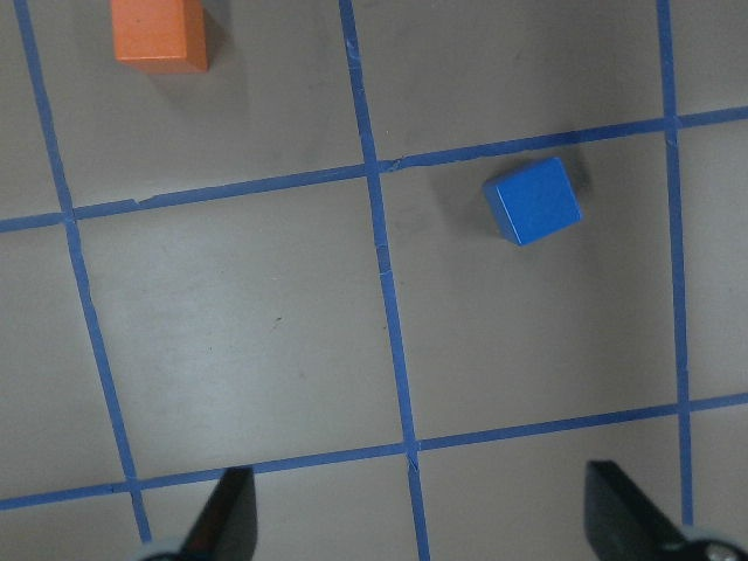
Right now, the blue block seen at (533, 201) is 272 mm from the gripper tips.
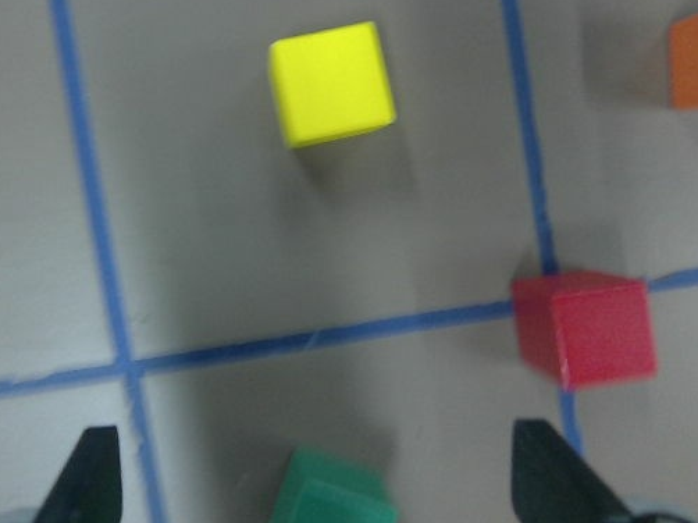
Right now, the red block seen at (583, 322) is 211 mm from the gripper tips.
